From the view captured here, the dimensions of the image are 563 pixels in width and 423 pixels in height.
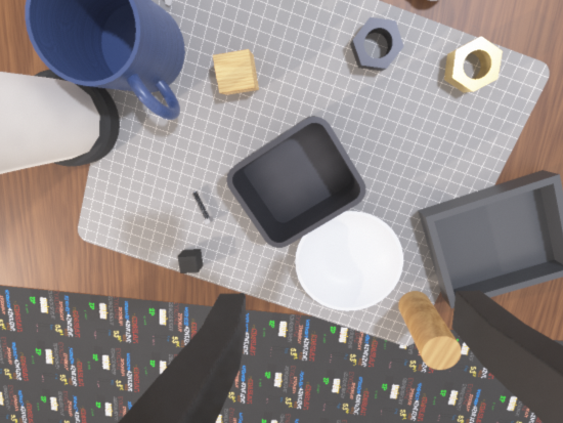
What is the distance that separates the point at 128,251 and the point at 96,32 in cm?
21.6

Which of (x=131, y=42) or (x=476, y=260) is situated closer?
(x=131, y=42)

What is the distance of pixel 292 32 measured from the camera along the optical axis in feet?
1.06

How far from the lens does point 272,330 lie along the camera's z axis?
129.9cm

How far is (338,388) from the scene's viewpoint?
53.12 inches

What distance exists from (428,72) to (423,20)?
0.04 metres

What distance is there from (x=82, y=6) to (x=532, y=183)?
417 mm

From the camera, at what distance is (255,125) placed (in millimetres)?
347

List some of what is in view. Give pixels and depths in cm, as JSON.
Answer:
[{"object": "block", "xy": [235, 72], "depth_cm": 30.5}, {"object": "nut", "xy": [391, 40], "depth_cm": 30.4}, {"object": "bin", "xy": [296, 182], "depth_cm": 35.7}, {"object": "bolt", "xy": [202, 208], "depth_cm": 36.6}, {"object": "cylinder", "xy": [429, 331], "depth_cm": 31.7}, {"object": "bowl", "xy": [349, 261], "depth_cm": 37.5}]

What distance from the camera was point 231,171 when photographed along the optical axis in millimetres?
298

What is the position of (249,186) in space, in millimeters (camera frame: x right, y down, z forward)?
(-31, -24, 345)

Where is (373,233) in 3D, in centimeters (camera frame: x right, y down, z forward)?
(9.3, 2.2, 36.0)

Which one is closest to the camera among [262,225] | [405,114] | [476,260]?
[262,225]

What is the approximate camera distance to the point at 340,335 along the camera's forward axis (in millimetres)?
1287

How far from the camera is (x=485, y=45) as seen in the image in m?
0.30

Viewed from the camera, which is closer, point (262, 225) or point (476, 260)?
point (262, 225)

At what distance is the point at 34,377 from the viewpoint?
1422mm

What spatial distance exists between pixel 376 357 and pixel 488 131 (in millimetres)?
1156
